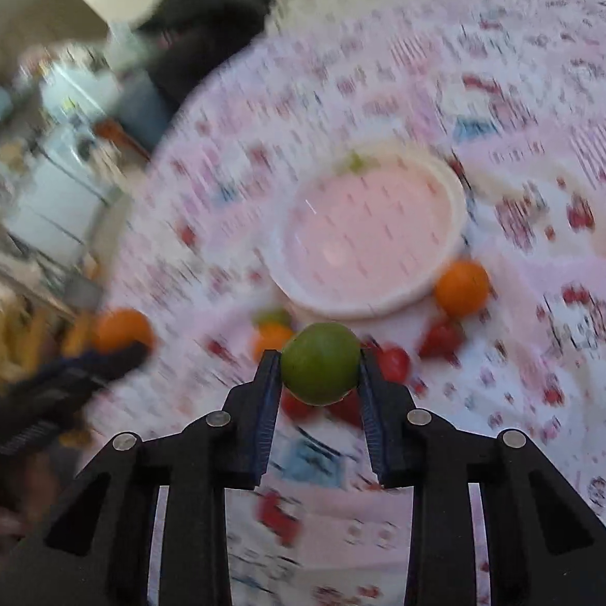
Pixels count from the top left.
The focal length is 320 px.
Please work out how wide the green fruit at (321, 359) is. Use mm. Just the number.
28

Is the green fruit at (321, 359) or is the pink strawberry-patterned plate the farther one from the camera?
pink strawberry-patterned plate

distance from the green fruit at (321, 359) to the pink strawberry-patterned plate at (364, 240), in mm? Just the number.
212

